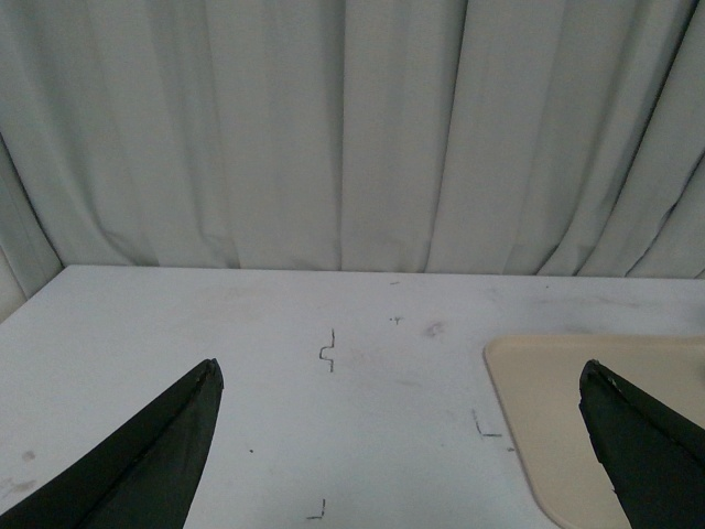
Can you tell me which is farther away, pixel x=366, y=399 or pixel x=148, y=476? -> pixel x=366, y=399
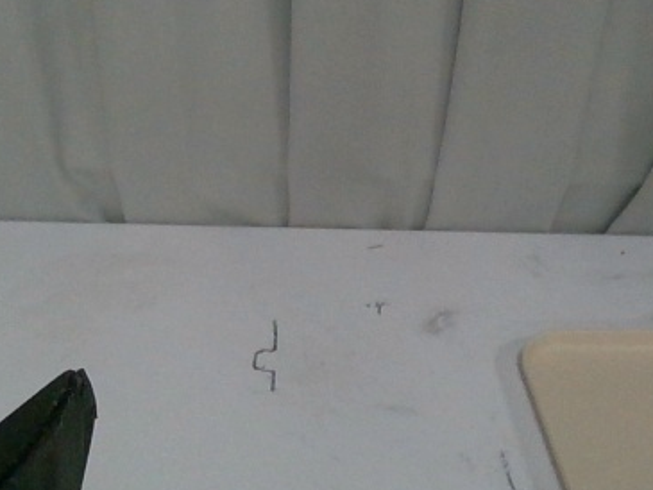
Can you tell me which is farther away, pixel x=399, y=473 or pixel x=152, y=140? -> pixel x=152, y=140
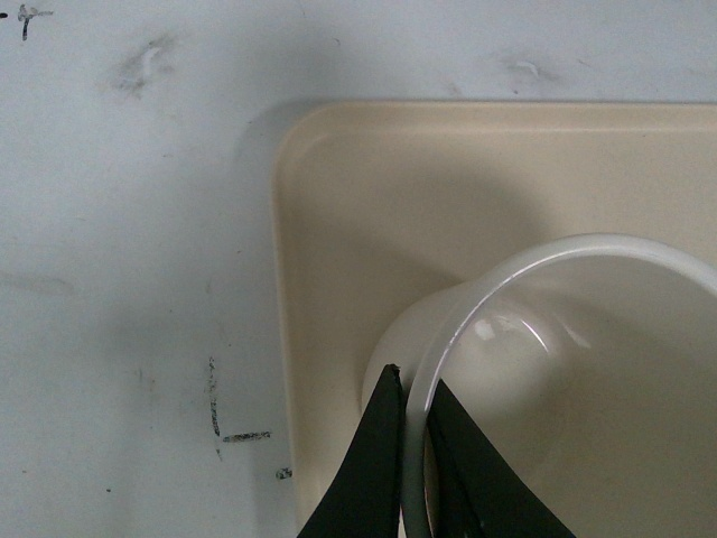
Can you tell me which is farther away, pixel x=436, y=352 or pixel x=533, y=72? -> pixel x=533, y=72
